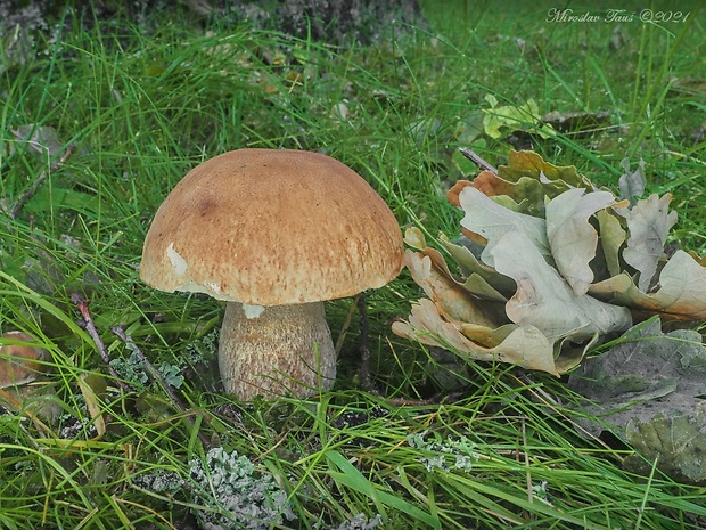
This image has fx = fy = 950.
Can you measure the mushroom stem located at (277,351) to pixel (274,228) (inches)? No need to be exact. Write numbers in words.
Three inches
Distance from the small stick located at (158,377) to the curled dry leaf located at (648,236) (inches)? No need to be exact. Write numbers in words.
Nine inches
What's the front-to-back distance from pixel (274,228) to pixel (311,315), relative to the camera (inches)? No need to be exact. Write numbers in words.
Two inches
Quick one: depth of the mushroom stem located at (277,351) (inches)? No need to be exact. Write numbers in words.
Eighteen inches
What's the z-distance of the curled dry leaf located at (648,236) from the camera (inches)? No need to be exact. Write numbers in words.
Seventeen inches
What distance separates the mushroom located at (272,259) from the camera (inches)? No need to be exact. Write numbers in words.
Fifteen inches
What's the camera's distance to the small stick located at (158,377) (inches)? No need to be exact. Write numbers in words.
Seventeen inches
